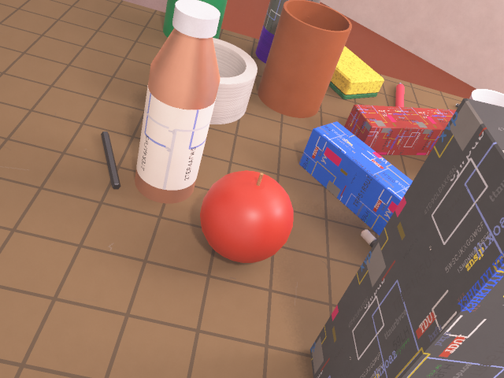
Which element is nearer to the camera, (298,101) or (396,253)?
(396,253)

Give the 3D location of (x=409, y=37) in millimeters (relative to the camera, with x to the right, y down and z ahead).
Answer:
(979, -940, 3082)

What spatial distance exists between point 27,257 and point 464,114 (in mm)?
282

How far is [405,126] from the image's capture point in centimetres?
53.4

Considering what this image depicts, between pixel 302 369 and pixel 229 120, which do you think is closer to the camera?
pixel 302 369

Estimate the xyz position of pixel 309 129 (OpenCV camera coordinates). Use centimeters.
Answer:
(6.3, -6.6, 55.2)

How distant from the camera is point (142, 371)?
0.972 ft

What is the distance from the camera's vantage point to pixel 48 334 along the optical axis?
11.75 inches

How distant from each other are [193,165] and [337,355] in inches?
7.16

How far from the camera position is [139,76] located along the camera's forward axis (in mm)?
544

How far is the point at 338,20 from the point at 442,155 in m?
0.373

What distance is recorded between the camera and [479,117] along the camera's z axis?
19.9cm

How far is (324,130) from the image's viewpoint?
0.470m

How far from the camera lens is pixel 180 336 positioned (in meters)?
0.320

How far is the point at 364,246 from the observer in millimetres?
431

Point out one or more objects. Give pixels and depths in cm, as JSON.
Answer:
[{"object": "bottle", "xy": [179, 105], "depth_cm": 34.6}]

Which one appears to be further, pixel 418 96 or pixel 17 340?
pixel 418 96

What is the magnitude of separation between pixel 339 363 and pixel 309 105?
1.098 ft
